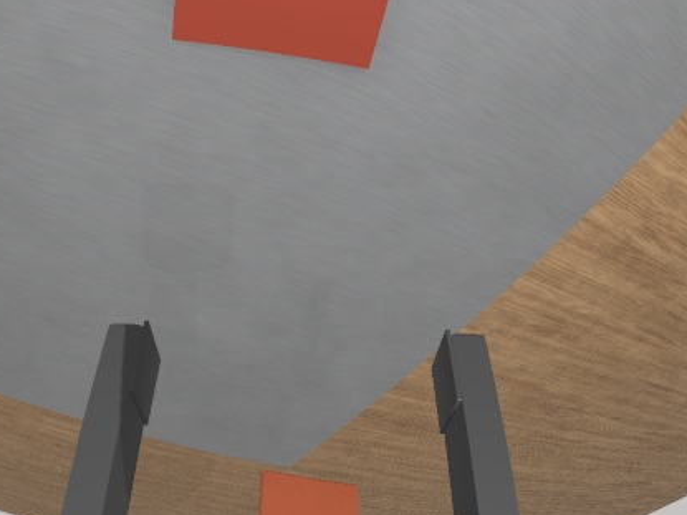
distance the surface at (x=583, y=35) to the surface at (x=53, y=143): 27.4 centimetres
farther from viewpoint the tile at (x=285, y=2) vs the surface at (x=53, y=143): the surface at (x=53, y=143)
the tile at (x=285, y=2) / the surface at (x=467, y=129) distance: 11.3 centimetres
range to the surface at (x=583, y=35): 23.1 centimetres
lens-to-surface at (x=629, y=125) distance: 26.9 centimetres
proximity winner the surface at (x=35, y=408) vs the surface at (x=201, y=472): the surface at (x=35, y=408)
the surface at (x=629, y=125) → the surface at (x=201, y=472) length: 258.3 centimetres
distance from camera to the surface at (x=80, y=297): 35.4 centimetres
